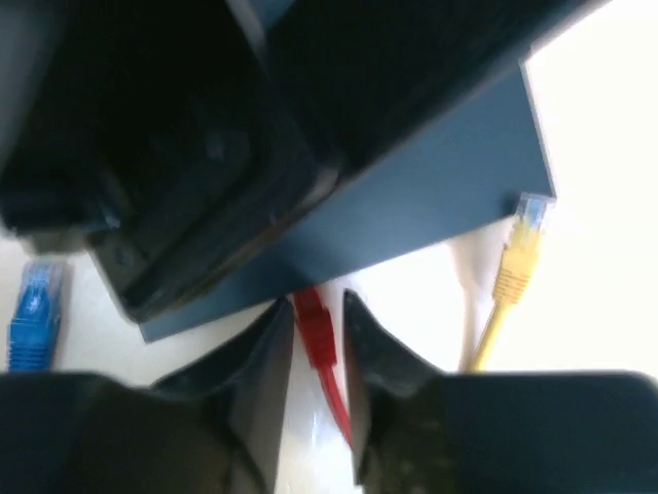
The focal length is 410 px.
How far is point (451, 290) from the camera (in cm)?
17.1
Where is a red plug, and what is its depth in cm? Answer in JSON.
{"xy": [316, 329], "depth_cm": 15.6}
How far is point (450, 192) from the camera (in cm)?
16.0
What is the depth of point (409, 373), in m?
0.077
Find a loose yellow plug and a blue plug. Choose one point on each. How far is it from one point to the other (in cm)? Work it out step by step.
Loose yellow plug: pixel (523, 242), depth ≈ 16.2 cm
Blue plug: pixel (35, 309), depth ≈ 14.0 cm
Gap across the image ≈ 18.2 cm
Depth gap = 16.2 - 14.0 = 2.2 cm
Total distance = √(gap across the image² + depth gap²) = √(18.2² + 2.2²) = 18.3 cm
